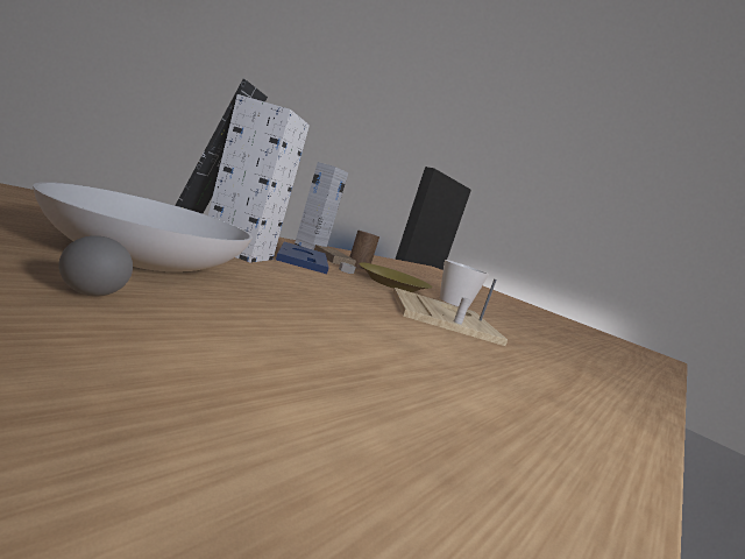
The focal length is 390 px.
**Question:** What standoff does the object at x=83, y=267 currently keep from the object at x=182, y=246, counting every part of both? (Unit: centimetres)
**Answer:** Approximately 2.6 cm

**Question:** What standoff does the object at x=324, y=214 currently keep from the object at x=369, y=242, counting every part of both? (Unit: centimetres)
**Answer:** Approximately 7.6 cm

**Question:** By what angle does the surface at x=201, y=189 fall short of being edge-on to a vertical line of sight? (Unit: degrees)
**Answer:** Approximately 16 degrees

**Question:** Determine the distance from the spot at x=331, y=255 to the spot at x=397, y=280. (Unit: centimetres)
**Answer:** Approximately 14.3 cm

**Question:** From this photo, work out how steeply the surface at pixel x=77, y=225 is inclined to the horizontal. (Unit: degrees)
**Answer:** Approximately 59 degrees

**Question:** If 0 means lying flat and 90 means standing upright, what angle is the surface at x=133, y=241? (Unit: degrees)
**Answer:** Approximately 59 degrees

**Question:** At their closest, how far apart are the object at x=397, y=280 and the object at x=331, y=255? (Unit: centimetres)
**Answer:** Approximately 2.6 cm

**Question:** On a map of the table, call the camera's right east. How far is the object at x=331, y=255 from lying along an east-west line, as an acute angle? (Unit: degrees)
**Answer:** Approximately 58 degrees

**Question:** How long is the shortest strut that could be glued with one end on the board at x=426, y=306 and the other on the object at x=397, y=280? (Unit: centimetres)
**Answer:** Approximately 1.7 cm

